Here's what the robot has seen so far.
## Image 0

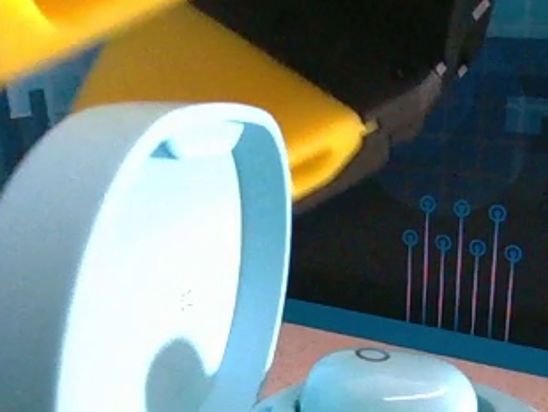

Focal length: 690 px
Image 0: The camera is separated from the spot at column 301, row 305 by 0.802 meters.
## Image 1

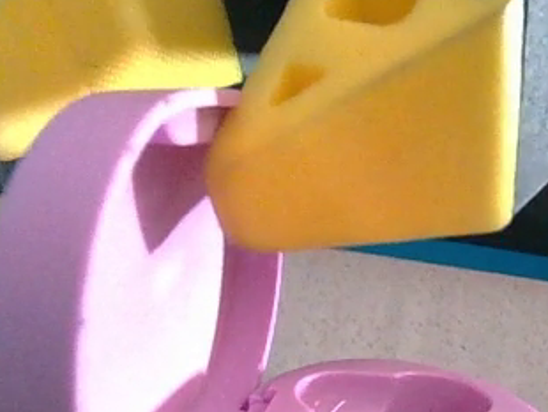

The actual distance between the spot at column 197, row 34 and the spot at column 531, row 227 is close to 0.648 meters.
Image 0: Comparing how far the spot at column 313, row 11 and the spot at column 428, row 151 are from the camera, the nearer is the spot at column 313, row 11.
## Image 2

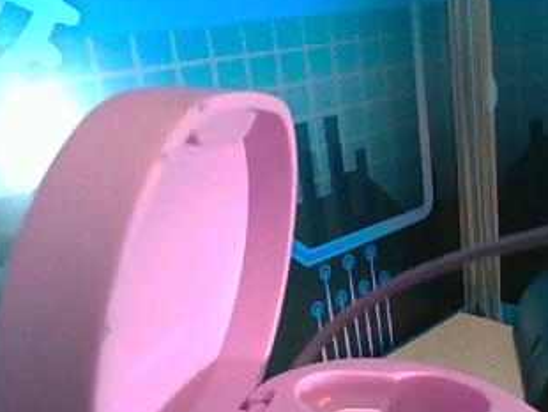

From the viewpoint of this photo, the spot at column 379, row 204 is 0.820 meters away.
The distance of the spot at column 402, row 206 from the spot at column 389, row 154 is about 0.069 meters.
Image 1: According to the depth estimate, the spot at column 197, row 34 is 0.129 meters from the camera.
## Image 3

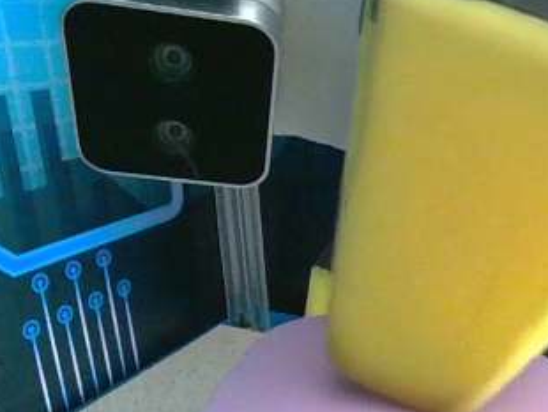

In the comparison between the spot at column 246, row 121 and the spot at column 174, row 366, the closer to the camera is the spot at column 246, row 121.
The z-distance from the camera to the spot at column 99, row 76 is 0.148 meters.
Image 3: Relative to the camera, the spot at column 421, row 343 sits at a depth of 0.062 meters.
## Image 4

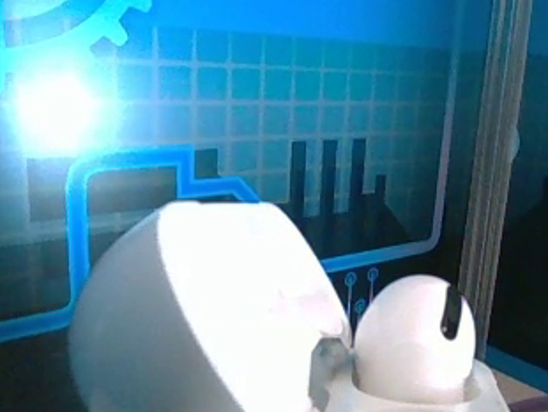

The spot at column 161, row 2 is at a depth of 0.627 meters.
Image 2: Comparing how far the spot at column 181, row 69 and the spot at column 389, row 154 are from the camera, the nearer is the spot at column 181, row 69.
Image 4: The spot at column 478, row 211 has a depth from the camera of 0.922 meters.
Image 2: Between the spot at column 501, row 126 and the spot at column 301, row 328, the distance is 0.370 meters.
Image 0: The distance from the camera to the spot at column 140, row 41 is 0.144 meters.
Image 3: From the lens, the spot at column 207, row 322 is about 0.858 meters away.
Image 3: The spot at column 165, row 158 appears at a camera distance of 0.157 meters.
